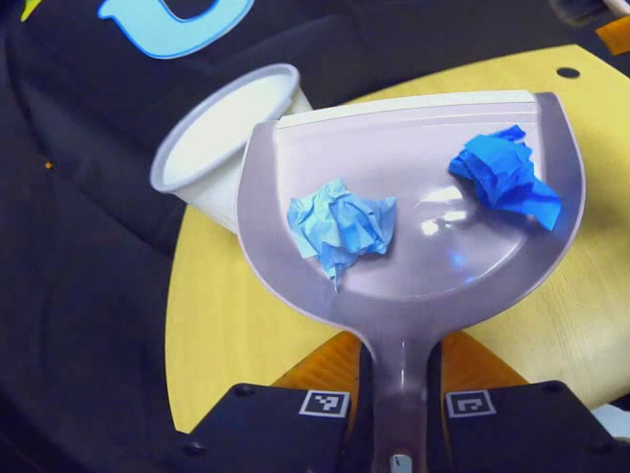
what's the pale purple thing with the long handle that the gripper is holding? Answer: it's a dustpan.
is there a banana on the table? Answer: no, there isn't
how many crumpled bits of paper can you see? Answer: there are two crumpled bits of paper.
Is it the spot at (375,52) or the pale lilac dustpan @ (413,246) that's closer to the camera? Answer: pale lilac dustpan @ (413,246)
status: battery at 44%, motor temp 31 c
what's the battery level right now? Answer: the battery is at 44%.
Now find how far the spot at (433,55) is from the pale lilac dustpan @ (413,246). Measure in metres. Leave out the unit. Answer: 0.464
